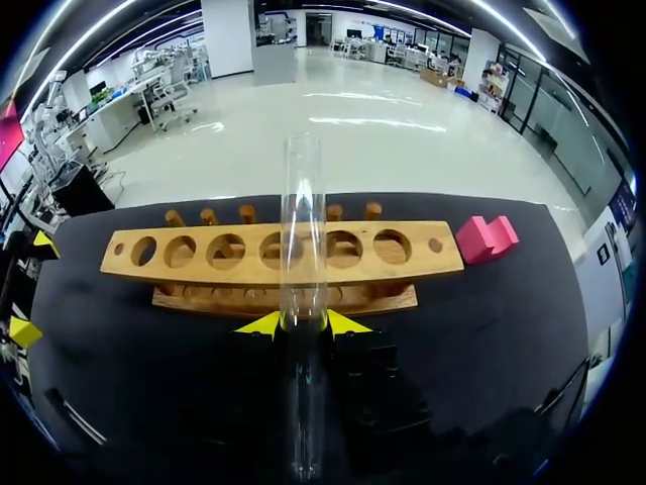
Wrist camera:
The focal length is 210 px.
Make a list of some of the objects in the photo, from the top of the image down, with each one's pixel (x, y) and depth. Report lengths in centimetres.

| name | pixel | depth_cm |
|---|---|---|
| cardboard box | [438, 79] | 358.5 |
| office chair | [173, 95] | 184.6 |
| pink plastic block | [478, 241] | 17.3 |
| wooden test tube rack | [373, 265] | 10.2 |

